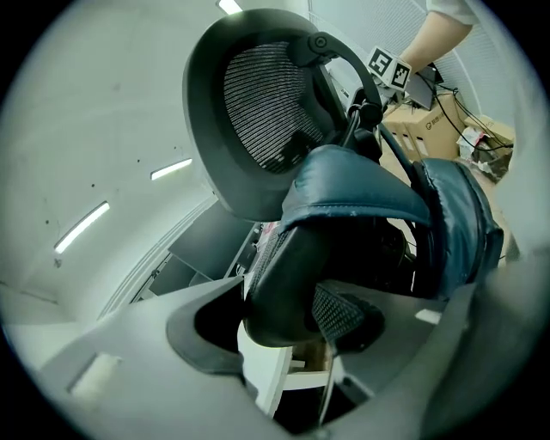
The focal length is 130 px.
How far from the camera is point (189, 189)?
332.7 cm

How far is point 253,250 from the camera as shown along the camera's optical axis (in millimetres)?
847

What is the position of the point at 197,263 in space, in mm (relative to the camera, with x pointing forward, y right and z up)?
(522, -361, -208)

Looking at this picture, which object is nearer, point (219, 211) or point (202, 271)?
point (202, 271)

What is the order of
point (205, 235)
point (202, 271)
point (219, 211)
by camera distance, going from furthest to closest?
point (219, 211)
point (205, 235)
point (202, 271)

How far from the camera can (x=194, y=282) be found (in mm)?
603

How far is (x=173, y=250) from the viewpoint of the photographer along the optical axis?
49.3 cm

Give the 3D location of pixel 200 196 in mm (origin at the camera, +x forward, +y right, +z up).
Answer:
(3502, -2236, 644)

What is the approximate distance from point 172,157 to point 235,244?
3.33 m

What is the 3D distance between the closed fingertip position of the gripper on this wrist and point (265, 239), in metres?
0.80

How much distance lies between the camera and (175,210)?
283.3cm

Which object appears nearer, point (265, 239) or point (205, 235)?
point (205, 235)

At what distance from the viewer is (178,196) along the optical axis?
3.01 meters

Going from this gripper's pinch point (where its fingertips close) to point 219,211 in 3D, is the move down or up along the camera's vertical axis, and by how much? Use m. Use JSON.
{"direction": "up", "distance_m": 0.092}

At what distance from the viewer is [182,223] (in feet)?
9.27

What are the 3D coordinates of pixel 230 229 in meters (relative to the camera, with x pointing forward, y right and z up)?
(0.744, -0.270, -0.070)

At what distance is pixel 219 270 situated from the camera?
22.21 inches

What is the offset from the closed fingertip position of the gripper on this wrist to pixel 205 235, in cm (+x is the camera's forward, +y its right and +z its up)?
(52.1, -37.8, -3.6)

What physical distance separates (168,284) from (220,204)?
0.65 metres

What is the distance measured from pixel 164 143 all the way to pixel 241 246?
302.5 centimetres

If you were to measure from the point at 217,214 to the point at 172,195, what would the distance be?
3.27 metres

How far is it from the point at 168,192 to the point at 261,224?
127.56 inches

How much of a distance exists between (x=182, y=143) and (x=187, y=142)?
0.17 metres

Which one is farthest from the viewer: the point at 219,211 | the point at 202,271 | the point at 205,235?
the point at 219,211

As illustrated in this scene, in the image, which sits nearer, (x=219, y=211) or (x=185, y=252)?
(x=185, y=252)

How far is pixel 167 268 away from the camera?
699 millimetres
